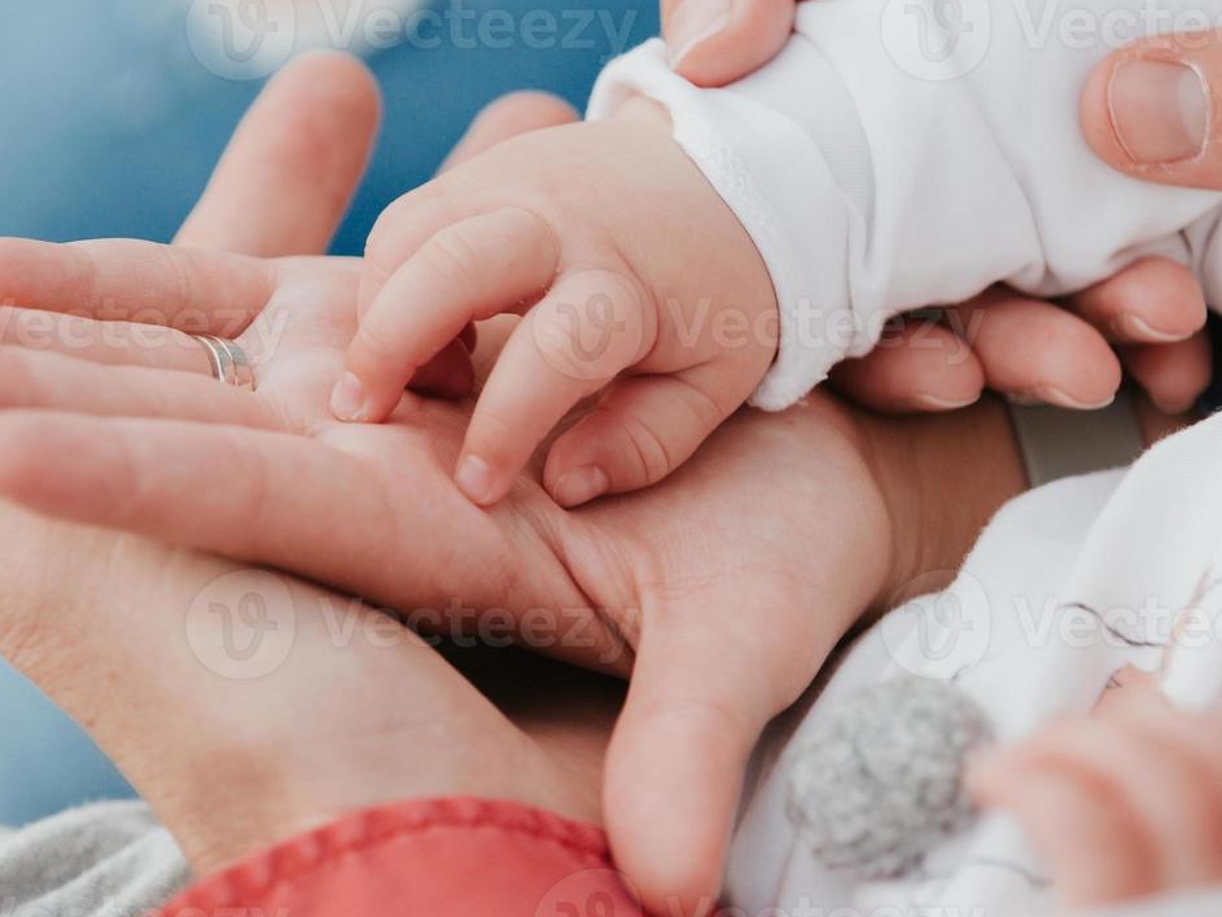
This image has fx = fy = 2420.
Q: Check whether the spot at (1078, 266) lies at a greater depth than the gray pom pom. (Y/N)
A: Y
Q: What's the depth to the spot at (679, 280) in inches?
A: about 16.4 inches
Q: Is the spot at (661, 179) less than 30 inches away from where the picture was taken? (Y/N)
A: Y
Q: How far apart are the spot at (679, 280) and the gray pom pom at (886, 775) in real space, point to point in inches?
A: about 3.8 inches
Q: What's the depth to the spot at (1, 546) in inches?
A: about 15.1 inches
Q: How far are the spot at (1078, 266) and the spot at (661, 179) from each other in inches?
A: about 3.5 inches
